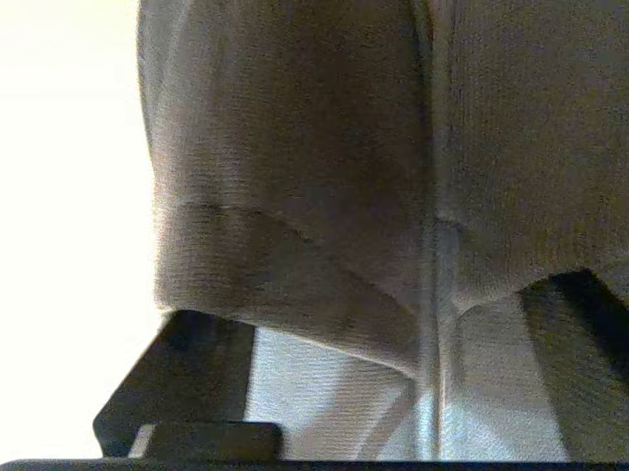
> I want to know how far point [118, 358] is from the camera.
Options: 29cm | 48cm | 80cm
29cm
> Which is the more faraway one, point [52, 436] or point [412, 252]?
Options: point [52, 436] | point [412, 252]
point [52, 436]
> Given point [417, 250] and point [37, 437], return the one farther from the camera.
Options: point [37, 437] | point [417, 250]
point [37, 437]
